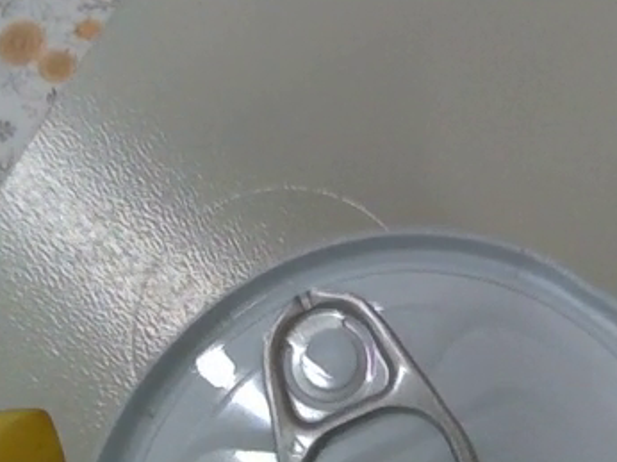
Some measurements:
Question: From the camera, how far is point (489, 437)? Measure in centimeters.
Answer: 13.4 centimeters

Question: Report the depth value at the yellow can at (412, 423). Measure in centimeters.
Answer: 13.7 centimeters

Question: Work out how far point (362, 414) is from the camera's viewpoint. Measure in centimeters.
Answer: 13.8 centimeters

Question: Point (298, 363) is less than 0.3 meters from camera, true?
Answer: yes

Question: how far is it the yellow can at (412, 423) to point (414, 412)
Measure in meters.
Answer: 0.002 meters

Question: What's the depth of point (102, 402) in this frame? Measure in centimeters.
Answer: 14.6 centimeters

